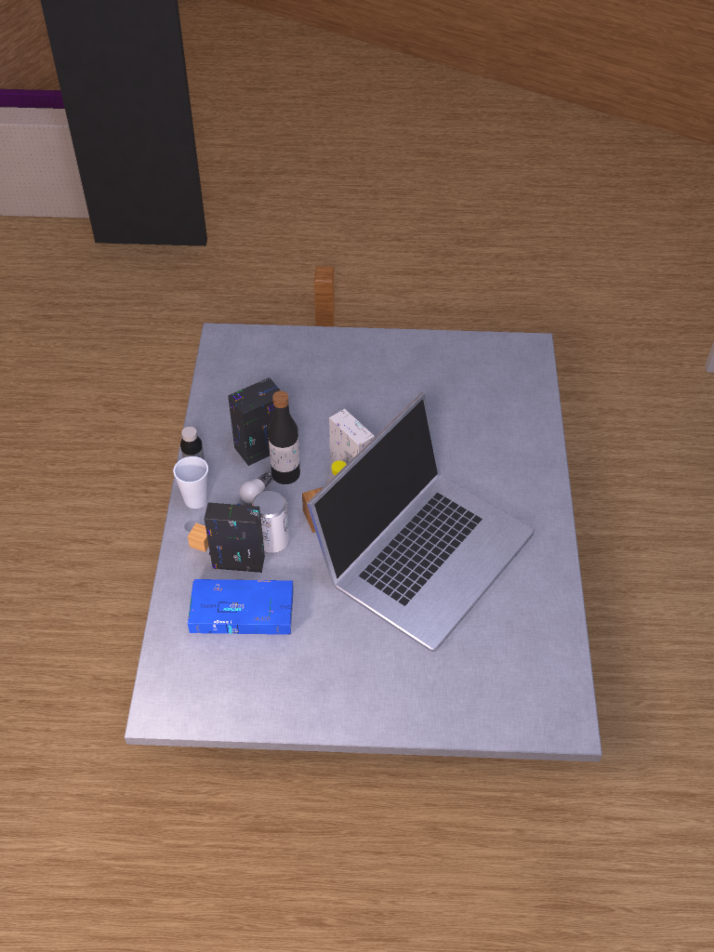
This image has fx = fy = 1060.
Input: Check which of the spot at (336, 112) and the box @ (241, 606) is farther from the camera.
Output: the spot at (336, 112)
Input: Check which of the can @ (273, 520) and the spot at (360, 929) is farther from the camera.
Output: the spot at (360, 929)
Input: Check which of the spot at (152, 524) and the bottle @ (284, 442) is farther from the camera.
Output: the spot at (152, 524)
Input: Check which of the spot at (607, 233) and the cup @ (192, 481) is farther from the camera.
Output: the spot at (607, 233)
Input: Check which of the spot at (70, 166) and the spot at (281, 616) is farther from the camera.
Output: the spot at (70, 166)
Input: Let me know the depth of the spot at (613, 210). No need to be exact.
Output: ~13 ft
